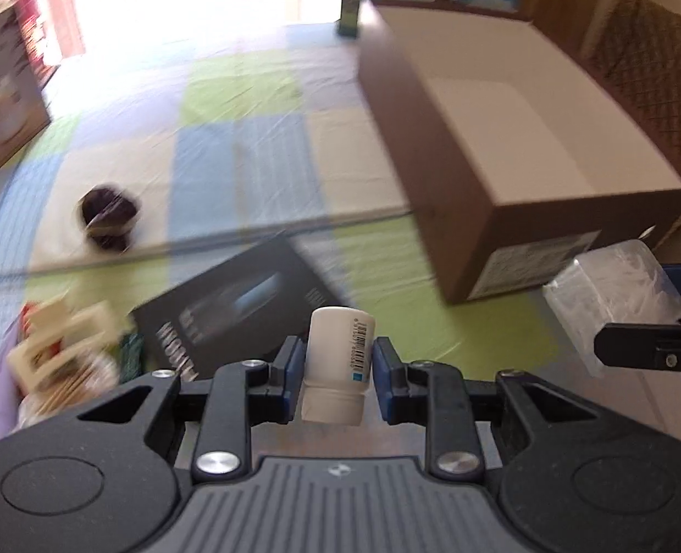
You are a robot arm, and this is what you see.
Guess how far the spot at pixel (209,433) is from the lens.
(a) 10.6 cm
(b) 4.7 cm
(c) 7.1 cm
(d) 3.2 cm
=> c
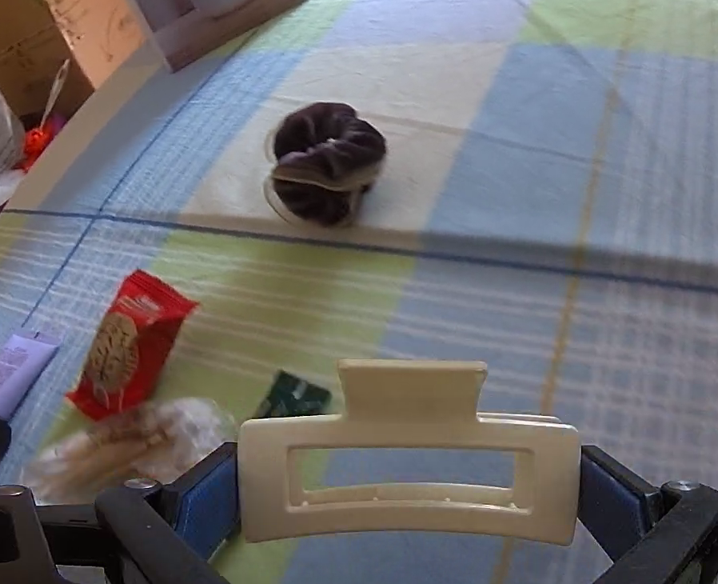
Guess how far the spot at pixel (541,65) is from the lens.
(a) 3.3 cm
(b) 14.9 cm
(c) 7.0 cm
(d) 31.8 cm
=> d
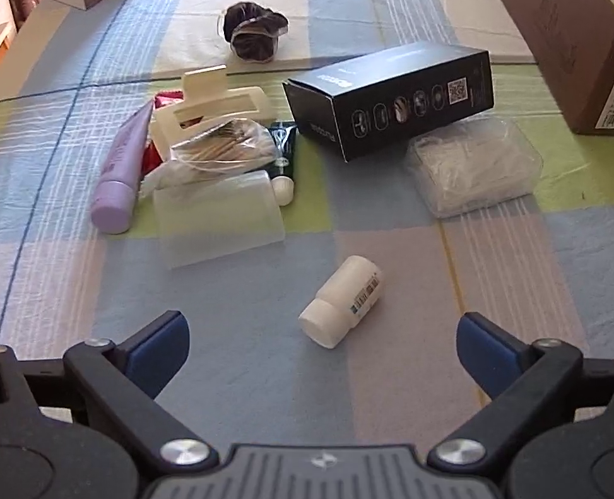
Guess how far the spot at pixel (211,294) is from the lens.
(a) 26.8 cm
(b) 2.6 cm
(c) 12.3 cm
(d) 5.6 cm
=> a
